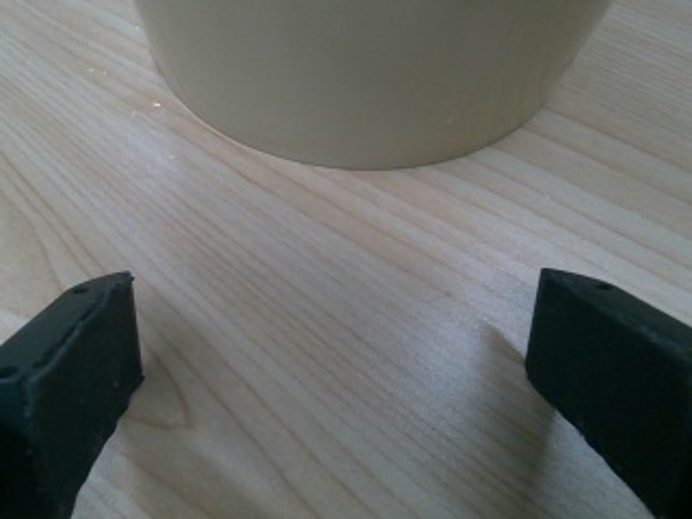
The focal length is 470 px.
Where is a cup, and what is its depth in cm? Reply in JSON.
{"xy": [347, 83], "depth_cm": 10.1}
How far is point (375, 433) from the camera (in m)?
0.094
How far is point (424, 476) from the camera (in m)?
0.090
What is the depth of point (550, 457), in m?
0.092
